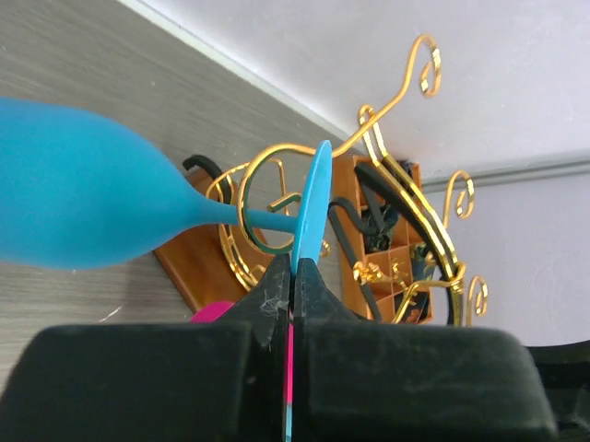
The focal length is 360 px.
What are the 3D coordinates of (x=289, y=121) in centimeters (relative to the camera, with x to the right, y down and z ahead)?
(-0.8, -16.1, 57.3)

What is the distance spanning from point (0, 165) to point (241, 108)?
392 mm

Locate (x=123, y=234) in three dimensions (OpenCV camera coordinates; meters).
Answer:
(-0.072, 0.005, 0.151)

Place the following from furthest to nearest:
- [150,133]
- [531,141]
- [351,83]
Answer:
[531,141] > [351,83] > [150,133]

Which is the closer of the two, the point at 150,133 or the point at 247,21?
the point at 150,133

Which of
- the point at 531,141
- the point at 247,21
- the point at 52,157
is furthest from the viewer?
the point at 531,141

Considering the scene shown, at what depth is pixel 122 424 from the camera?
29mm

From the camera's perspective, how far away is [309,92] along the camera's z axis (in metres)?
0.576

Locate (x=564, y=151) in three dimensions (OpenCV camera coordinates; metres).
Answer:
(0.526, -0.139, 0.698)

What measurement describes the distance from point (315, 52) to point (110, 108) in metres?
0.270

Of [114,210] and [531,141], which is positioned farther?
[531,141]

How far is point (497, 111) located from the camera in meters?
0.586

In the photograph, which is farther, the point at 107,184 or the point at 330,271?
the point at 330,271

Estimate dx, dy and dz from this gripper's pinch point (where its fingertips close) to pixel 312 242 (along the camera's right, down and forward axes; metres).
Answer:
(0.009, -0.008, 0.005)

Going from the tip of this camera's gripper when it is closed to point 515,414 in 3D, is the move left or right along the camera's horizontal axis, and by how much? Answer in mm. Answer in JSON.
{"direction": "right", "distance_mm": 21}

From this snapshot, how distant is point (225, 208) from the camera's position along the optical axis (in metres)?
0.165

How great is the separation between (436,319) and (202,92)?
720 millimetres

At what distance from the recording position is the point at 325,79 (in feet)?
1.776

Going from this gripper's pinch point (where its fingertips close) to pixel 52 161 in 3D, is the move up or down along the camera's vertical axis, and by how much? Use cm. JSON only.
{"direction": "up", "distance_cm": 4.1}

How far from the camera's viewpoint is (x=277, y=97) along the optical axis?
1.824ft

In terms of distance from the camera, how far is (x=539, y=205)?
75.9 centimetres

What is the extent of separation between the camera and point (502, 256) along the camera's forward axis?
78.8cm

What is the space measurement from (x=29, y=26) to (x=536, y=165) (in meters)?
0.869

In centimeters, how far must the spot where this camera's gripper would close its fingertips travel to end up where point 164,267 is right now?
28.8

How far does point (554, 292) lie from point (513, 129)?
0.341 m

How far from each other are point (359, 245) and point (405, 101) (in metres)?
0.247

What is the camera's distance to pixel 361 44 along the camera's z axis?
0.462 m
